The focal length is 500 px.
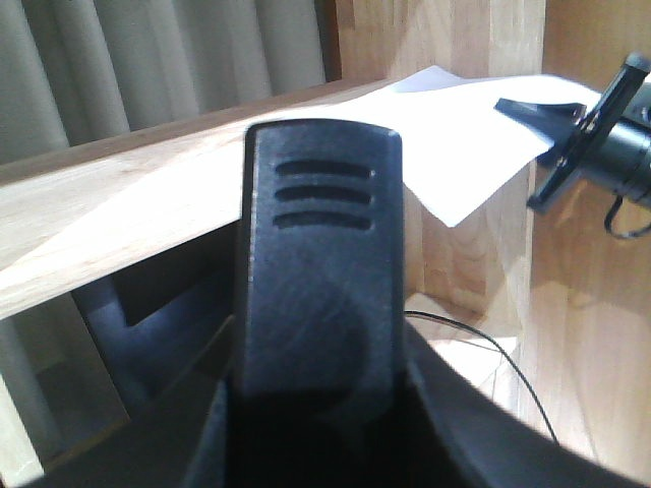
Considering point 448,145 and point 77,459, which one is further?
point 448,145

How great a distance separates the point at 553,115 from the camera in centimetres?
42.4

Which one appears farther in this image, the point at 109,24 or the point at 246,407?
the point at 109,24

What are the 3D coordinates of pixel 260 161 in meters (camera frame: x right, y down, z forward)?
(-0.010, -0.011, 0.096)

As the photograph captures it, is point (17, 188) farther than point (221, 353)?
Yes

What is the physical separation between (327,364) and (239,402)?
1.6cm

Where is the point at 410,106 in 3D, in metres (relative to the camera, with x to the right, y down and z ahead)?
(0.094, -0.111, 0.490)

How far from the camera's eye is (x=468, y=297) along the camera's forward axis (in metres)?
0.744

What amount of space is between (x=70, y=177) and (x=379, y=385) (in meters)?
0.384

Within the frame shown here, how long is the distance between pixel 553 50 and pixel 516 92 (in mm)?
214

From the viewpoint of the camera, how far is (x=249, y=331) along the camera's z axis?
0.088m

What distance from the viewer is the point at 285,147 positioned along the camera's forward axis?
0.096 metres

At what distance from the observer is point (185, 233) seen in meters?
0.301

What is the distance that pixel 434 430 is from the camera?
2.64 inches

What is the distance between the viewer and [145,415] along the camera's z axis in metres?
0.074

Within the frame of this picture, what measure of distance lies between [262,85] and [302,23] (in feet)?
0.402

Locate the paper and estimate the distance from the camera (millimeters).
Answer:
(458, 132), 429 millimeters

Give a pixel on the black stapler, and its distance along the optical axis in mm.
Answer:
[321,254], 92 mm

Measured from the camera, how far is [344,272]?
0.092 metres
